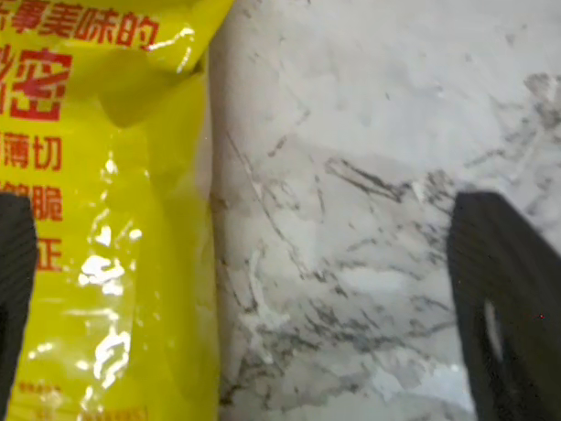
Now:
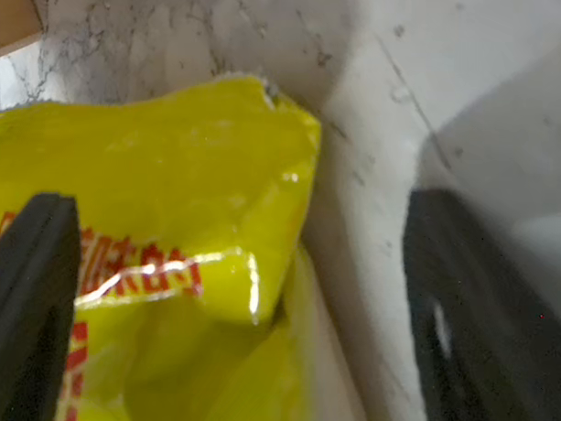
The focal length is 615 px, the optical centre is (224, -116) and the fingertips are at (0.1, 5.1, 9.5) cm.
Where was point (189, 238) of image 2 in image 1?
[154, 13]
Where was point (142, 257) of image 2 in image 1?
[122, 19]
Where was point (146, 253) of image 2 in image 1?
[126, 17]
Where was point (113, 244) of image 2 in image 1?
[100, 12]
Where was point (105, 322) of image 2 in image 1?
[91, 56]
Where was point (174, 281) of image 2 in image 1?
[137, 39]
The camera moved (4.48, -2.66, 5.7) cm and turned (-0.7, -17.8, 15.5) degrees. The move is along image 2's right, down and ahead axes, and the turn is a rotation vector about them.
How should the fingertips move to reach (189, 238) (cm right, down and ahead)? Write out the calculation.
In image 1: (154, 13)
Lens distortion: small
With the camera's turn undone = (154, 13) rotated by (0.7, 17.8, -15.5) degrees = (382, -4)
Disparity in y = -4 - 238 = -242 px
Pixels from centre = -4 - (-116) = 112 px
Depth = (focal length · move down - pixels from centre · move ahead) / disparity = (615 · (-2.66) - 112 · 5.7) / (-242) = (-1635.9 - 638.4) / (-242) = -2274.3 / (-242) = 9.4 cm
Right of the camera ≈ -0.5 cm
Down from the camera ≈ 5.1 cm
From the fingertips = (right, down, depth) - fingertips = (-0.5, 5.1, 9.4) - (0.1, 5.1, 9.5) = (-0.6, 0.0, -0.1) cm
Would closing now pinch that exact spot? yes
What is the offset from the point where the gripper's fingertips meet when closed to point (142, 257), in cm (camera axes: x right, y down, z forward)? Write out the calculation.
In image 1: (122, 19)
Lens distortion: small
With the camera's turn undone = (122, 19) rotated by (0.7, 17.8, -15.5) degrees = (351, 8)
Disparity in y = 8 - 257 = -249 px
Pixels from centre = 8 - (-116) = 124 px
Depth = (focal length · move down - pixels from centre · move ahead) / disparity = (615 · (-2.66) - 124 · 5.7) / (-249) = (-1635.9 - 706.8) / (-249) = -2342.7 / (-249) = 9.4 cm
Right of the camera ≈ -1.3 cm
Down from the camera ≈ 5.3 cm
From the fingertips = (right, down, depth) - fingertips = (-1.3, 5.3, 9.4) - (0.1, 5.1, 9.5) = (-1.4, 0.2, -0.1) cm
Would closing now pinch that exact spot? yes
